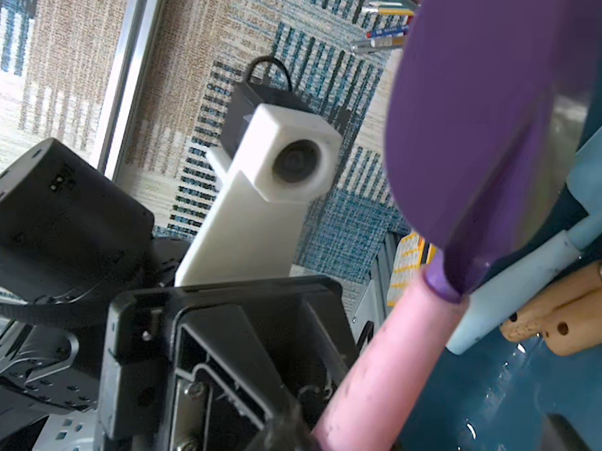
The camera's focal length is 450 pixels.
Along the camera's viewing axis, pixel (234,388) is 6.8 in out.
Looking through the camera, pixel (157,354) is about 8.1 in away.
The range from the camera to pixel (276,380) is 6.6 in.
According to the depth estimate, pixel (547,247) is 9.8 in from the camera.
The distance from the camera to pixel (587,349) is 8.8 in.
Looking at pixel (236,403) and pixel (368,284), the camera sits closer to pixel (236,403).
